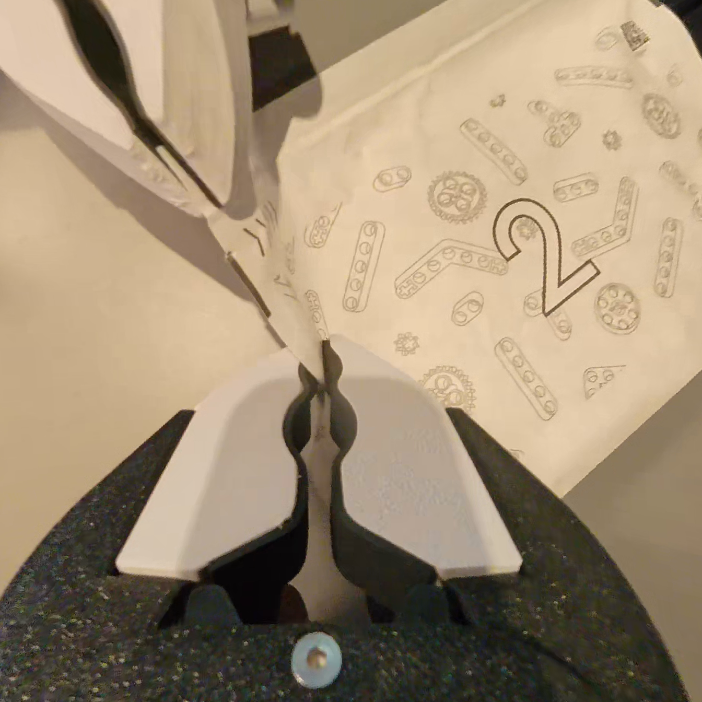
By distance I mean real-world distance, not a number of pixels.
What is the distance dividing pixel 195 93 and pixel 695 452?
0.227 m

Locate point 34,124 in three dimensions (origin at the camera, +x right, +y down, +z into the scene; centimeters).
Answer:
(-11.4, -8.1, 14.8)

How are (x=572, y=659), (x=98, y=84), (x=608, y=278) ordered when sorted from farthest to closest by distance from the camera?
(x=608, y=278)
(x=98, y=84)
(x=572, y=659)

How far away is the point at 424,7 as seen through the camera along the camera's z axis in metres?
0.182

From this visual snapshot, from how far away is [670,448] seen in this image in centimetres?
18.7

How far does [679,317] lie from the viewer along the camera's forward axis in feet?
0.596

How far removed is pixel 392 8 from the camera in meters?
0.179

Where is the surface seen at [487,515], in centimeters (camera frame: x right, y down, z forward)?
(2.3, 2.8, 7.2)

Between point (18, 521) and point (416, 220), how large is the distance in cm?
18.4

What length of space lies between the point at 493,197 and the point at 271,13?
0.356 feet

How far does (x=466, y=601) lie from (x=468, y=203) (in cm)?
15.3

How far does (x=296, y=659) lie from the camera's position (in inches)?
1.89

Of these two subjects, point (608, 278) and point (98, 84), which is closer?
point (98, 84)

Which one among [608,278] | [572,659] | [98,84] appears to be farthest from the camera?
[608,278]

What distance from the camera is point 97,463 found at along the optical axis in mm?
143

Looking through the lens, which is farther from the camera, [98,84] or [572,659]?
[98,84]

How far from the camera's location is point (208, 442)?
8.4 centimetres

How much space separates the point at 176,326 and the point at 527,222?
0.143 m

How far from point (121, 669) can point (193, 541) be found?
0.020 meters

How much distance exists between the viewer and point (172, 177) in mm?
91

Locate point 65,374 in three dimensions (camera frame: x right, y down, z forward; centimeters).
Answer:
(-10.3, 0.9, 14.3)

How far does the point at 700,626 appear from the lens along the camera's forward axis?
183mm
